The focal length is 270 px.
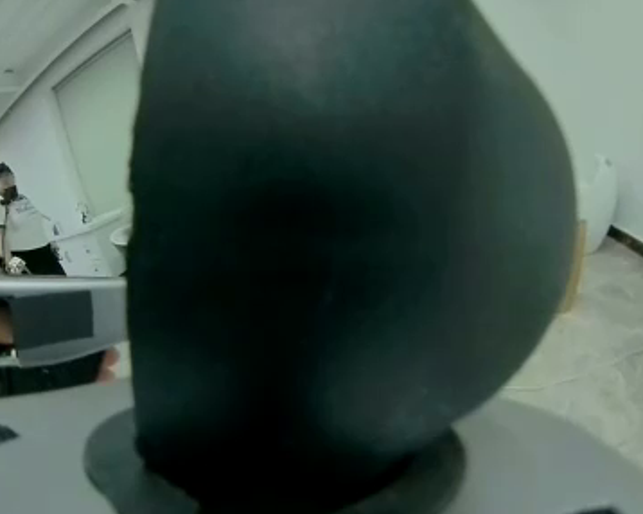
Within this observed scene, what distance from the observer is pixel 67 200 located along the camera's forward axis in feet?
7.603

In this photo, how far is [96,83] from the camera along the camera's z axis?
1.903 meters

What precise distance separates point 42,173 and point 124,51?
6.183 ft

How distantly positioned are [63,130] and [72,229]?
1.229 metres

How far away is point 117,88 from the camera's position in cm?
194.0

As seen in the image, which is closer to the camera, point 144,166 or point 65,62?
point 144,166

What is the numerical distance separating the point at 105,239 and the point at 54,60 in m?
2.197

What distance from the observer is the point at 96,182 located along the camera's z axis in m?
2.387

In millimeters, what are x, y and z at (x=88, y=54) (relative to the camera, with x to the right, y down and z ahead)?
(-2334, -2015, 1668)

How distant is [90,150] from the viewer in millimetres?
2221

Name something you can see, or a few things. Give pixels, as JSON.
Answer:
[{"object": "nozzle", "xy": [333, 150]}]

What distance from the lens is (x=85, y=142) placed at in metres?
2.187

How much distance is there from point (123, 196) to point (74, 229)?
0.846m

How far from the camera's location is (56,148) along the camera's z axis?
2076mm

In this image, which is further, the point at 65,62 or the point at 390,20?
the point at 65,62

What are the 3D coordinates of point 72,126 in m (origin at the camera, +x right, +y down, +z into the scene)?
(-2.849, -1.435, 2.104)

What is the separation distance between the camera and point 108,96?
1.970m
